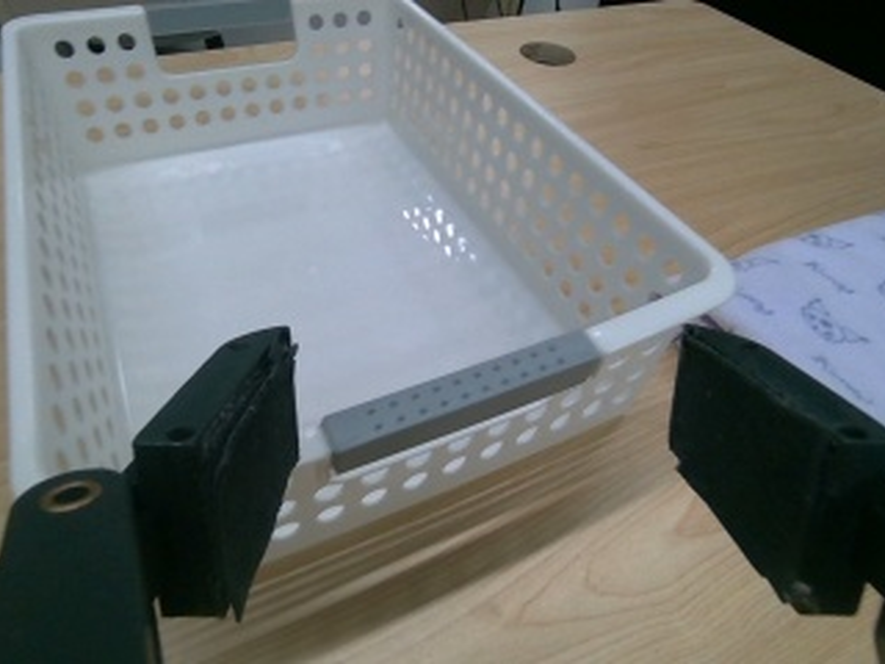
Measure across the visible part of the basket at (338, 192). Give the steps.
Physical span ≈ 21.8 cm
Edges: (10, 285), (729, 269)
Span in the image = √((729 - 10)² + (285 - 269)²) = 719 px
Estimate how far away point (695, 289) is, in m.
0.187
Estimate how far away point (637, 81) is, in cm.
48.6
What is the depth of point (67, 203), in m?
0.266
